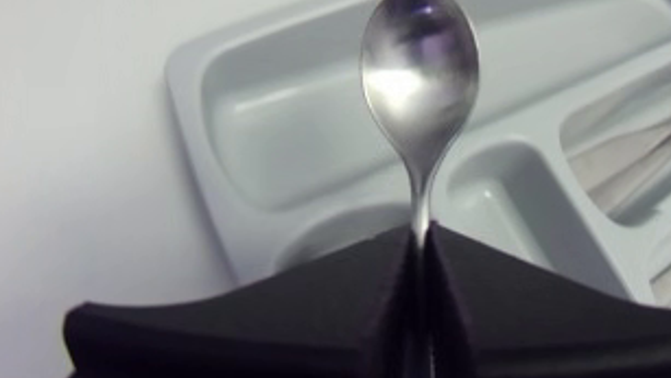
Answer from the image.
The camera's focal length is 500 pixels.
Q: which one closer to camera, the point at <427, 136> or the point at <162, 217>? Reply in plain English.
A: The point at <427, 136> is closer to the camera.
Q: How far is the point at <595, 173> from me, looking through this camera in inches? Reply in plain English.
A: Estimated at 8.9 inches.
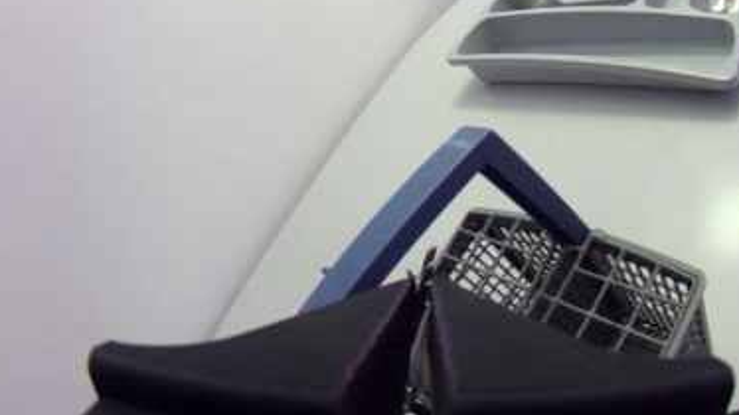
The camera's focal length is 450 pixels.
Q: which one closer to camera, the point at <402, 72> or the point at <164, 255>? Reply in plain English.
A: The point at <164, 255> is closer to the camera.
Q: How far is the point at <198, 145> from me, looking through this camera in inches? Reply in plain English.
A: Estimated at 25.3 inches.
